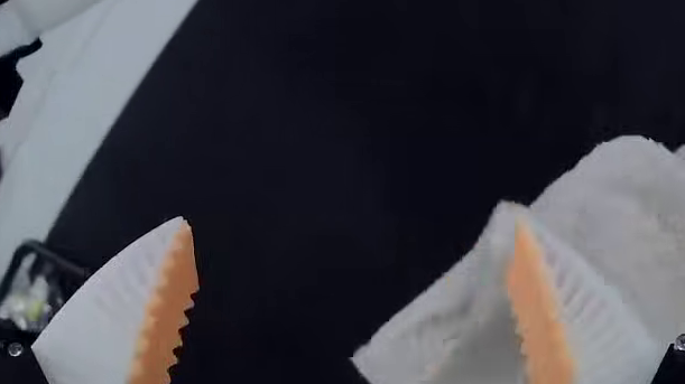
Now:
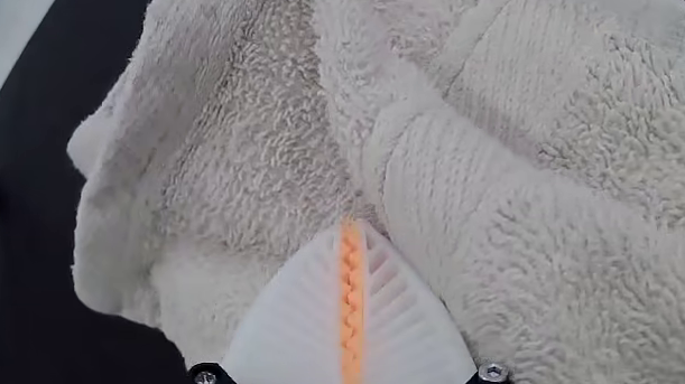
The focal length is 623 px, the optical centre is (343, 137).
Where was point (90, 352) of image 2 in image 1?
out of view
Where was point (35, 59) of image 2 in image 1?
[136, 146]
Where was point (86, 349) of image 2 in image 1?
out of view
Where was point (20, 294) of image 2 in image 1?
out of view
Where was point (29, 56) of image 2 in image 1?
[126, 138]
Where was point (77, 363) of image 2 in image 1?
out of view
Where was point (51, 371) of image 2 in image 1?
out of view
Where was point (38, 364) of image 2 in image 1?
out of view
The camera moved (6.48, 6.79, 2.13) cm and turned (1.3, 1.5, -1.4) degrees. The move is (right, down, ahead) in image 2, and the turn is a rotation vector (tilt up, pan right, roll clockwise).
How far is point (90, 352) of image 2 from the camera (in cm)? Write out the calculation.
Same point in image 1: out of view, so can't triangulate
Depth ≈ 19.0 cm
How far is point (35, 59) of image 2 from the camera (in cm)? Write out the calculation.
Same point in image 1: (136, 146)
Lens distortion: too large to triangulate
Depth ≈ 39.1 cm
